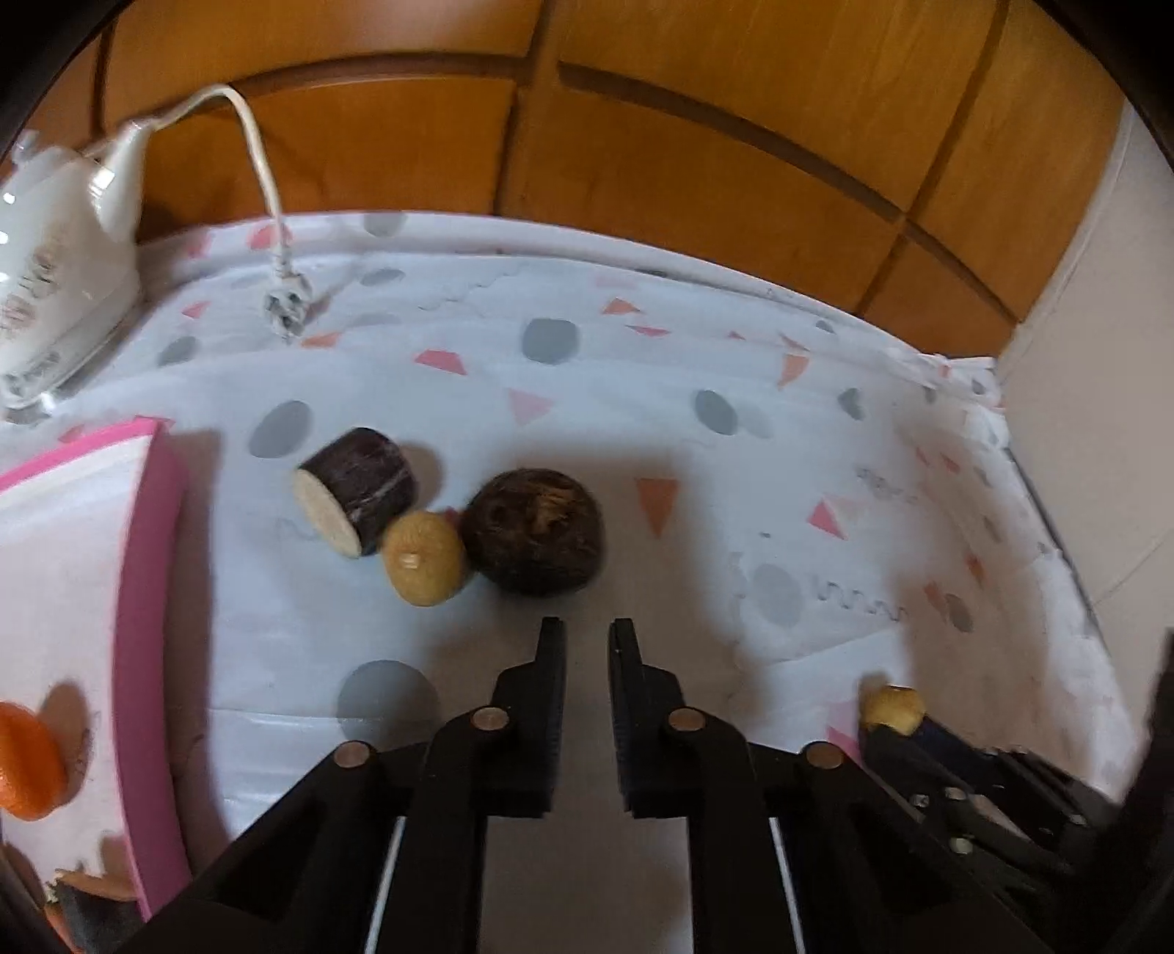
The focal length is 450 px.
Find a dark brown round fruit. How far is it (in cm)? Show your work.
Pixel: (532, 528)
Edges: (461, 532), (602, 532)
Apparent size = 602 - 461 = 141 px
Real size ≈ 4.5 cm
Distance = focal length × real size / apparent size = 450 × 4.5 / 141 = 14.4 cm
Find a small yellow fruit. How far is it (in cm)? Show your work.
Pixel: (422, 551)
Edges: (406, 514), (441, 601)
Apparent size = √((441 - 406)² + (601 - 514)²) = 94 px
Real size ≈ 2.8 cm
Distance = focal length × real size / apparent size = 450 × 2.8 / 94 = 13.4 cm
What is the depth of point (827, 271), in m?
0.360
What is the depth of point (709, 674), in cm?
15.0
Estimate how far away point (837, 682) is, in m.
0.159
